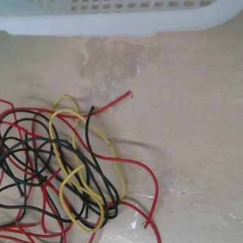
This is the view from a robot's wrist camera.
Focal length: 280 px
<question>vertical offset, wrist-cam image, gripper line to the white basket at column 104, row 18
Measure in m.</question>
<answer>up: 0.033 metres</answer>
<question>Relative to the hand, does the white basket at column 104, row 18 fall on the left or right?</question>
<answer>left</answer>
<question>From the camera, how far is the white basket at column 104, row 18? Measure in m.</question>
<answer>0.204 metres</answer>
